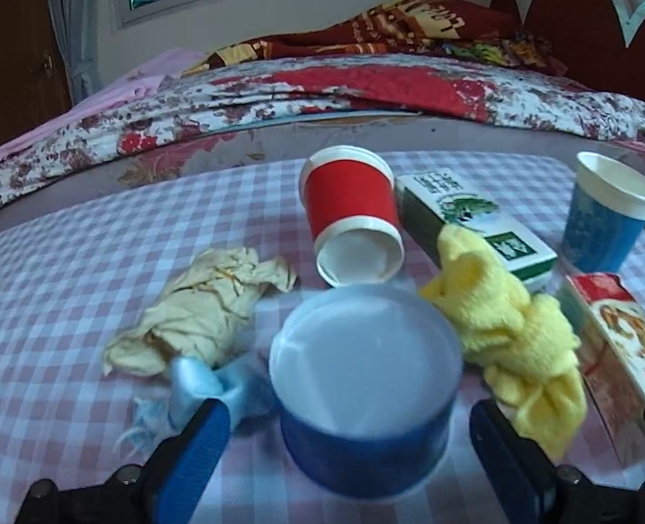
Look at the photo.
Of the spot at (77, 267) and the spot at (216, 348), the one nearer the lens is the spot at (216, 348).
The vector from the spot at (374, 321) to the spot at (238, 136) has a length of 38.9 cm.
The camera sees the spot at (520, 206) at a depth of 28.9 cm.
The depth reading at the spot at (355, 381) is 10.7 cm.
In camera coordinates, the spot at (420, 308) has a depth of 12.9 cm.
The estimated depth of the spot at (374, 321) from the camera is 12.7 cm.
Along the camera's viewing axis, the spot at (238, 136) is 43.7 cm out.
